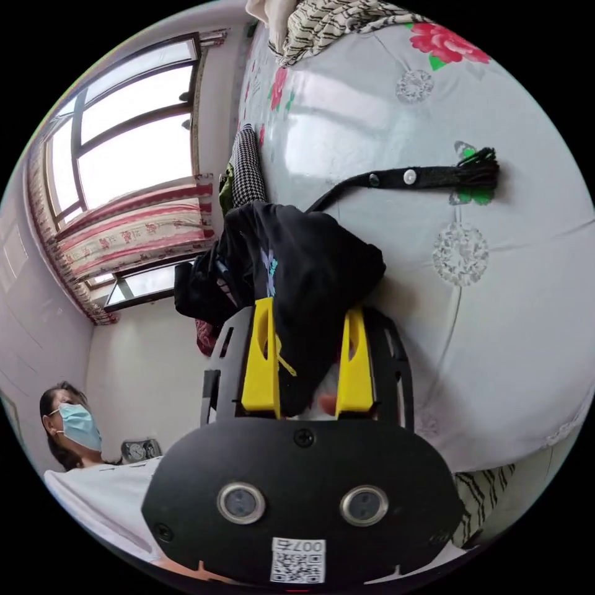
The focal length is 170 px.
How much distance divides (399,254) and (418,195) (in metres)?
0.056

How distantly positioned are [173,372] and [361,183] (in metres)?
2.826

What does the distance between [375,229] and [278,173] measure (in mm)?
388

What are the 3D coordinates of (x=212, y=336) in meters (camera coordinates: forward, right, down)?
(2.026, -1.080, 0.412)

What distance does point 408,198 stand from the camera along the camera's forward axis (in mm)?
116

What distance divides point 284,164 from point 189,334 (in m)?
2.747

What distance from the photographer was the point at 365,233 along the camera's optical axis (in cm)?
17.8

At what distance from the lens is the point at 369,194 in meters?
0.156

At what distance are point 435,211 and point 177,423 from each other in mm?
2767

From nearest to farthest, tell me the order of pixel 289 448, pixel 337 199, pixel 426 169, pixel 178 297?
pixel 289 448
pixel 426 169
pixel 337 199
pixel 178 297

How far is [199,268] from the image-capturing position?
0.908 meters

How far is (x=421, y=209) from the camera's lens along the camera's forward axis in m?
0.109

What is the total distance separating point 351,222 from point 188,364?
2710 mm

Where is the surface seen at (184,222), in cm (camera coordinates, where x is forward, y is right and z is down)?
(193.7, -156.5, -112.0)

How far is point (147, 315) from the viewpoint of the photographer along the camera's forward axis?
7.743 ft

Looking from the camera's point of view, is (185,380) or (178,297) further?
(185,380)

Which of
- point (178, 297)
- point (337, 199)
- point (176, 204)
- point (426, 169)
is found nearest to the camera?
point (426, 169)

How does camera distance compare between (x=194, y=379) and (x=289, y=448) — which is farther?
(x=194, y=379)

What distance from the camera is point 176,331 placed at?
2354 mm

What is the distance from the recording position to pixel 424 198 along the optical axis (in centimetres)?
10.2

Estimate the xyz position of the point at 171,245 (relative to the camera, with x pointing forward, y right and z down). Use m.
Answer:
(2.068, -1.847, -0.847)

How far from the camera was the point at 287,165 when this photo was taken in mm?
330
